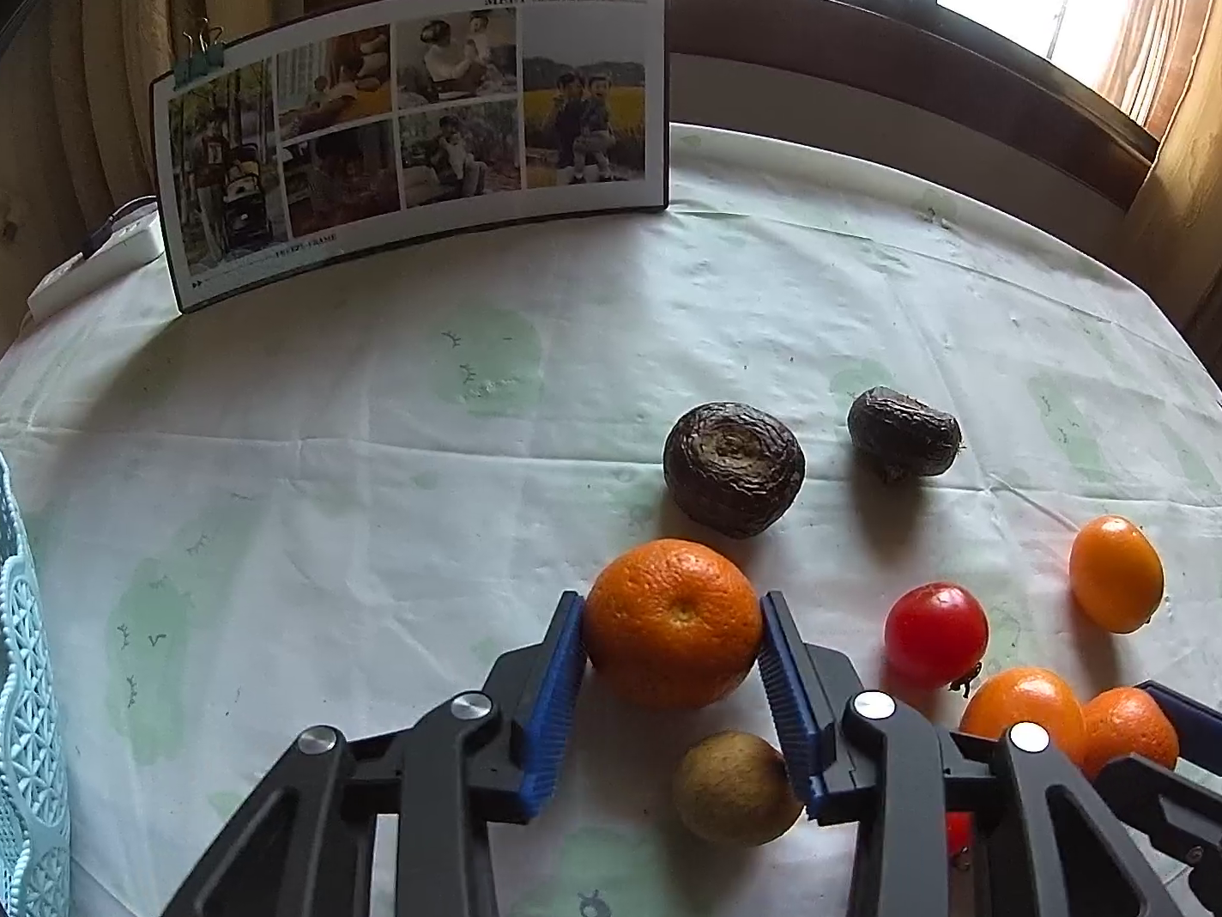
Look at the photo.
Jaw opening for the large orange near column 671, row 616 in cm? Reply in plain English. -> About 3.7 centimeters, judging by the image.
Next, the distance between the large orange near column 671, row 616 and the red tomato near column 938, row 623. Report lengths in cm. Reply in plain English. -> Just about 7.0 centimeters.
